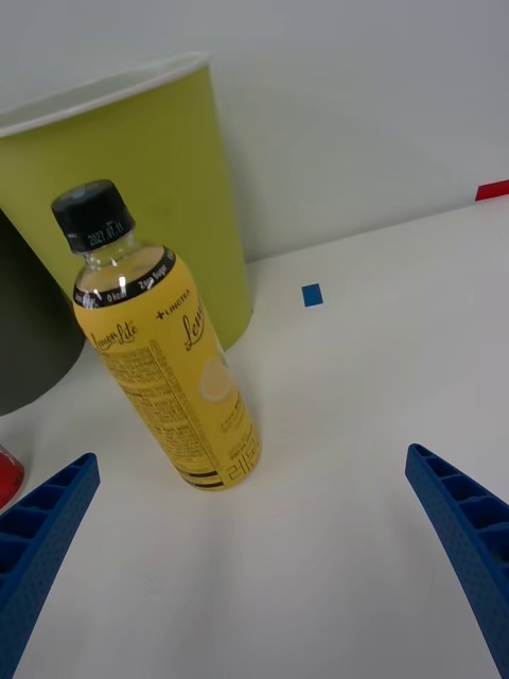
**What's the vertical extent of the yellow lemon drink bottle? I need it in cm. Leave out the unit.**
20.6

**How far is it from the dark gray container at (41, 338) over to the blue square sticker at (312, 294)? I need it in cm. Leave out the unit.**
27.7

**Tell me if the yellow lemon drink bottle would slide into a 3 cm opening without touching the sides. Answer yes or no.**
no

